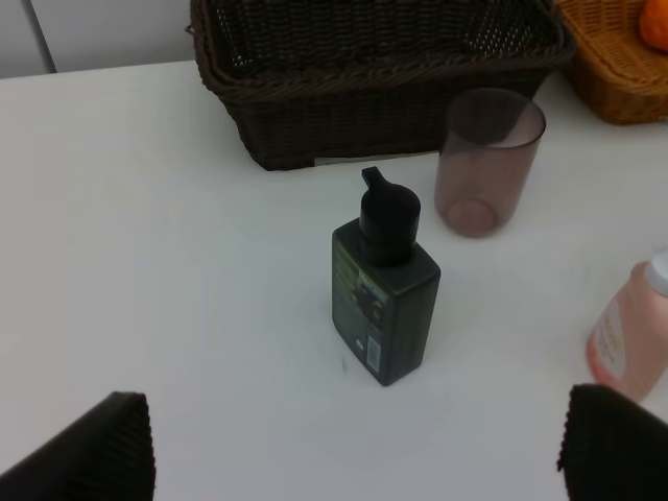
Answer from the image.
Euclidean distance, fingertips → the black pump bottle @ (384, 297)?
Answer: 21.8 centimeters
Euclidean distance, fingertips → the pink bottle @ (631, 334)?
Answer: 29.6 centimeters
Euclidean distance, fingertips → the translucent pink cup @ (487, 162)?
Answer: 33.3 centimeters
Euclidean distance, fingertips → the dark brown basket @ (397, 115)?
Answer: 41.2 centimeters
